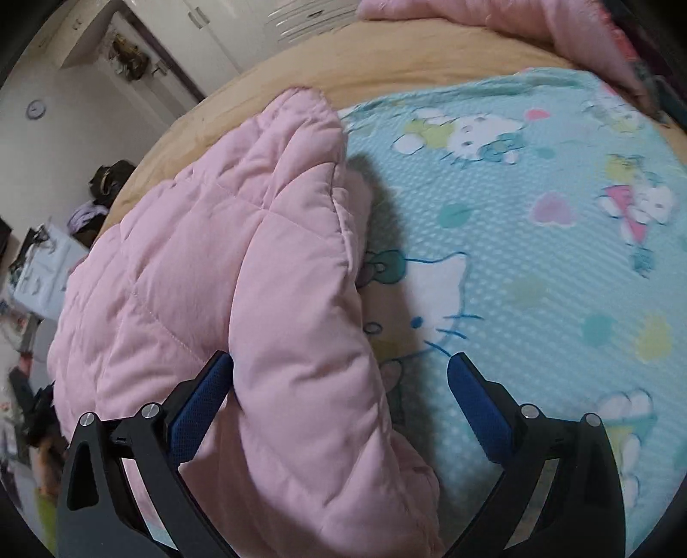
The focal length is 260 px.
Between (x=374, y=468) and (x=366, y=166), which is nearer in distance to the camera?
(x=374, y=468)

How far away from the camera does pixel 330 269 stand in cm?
10.0

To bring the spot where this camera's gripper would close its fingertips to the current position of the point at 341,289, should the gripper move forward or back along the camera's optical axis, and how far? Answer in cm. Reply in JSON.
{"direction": "back", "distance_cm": 3.3}

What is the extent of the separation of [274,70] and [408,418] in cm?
100.6

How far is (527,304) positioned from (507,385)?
0.142ft

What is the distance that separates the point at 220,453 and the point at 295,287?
83 millimetres

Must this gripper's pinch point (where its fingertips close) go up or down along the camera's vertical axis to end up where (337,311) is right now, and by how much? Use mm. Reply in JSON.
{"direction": "up", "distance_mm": 26}

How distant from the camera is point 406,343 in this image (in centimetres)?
13.0

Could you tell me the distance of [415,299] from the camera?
0.139 meters

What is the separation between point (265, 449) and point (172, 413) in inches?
1.61

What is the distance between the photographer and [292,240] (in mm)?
108

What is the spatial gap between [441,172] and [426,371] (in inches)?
5.47

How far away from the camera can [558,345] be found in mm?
95

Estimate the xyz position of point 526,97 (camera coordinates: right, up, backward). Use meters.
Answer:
(0.200, 0.199, -0.177)

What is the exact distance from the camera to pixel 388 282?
150mm

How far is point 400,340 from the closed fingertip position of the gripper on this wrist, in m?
0.030

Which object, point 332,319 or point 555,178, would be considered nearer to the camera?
point 332,319

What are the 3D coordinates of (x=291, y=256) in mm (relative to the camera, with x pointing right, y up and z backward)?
(-20, 10, -104)

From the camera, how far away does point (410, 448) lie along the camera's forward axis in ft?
0.329

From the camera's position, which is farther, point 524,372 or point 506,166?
point 506,166

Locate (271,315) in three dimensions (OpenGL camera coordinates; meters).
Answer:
(-0.026, -0.012, -0.094)

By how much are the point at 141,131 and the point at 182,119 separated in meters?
1.878

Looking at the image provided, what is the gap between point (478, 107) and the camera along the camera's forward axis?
0.636 feet

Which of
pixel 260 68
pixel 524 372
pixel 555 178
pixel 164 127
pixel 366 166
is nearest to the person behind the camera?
pixel 524 372

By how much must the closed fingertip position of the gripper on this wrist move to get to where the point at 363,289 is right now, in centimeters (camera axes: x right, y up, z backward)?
(1.2, 3.2, -2.5)

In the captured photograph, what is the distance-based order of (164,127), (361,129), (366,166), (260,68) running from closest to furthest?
1. (366,166)
2. (361,129)
3. (260,68)
4. (164,127)

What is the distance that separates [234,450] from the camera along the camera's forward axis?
0.091 metres
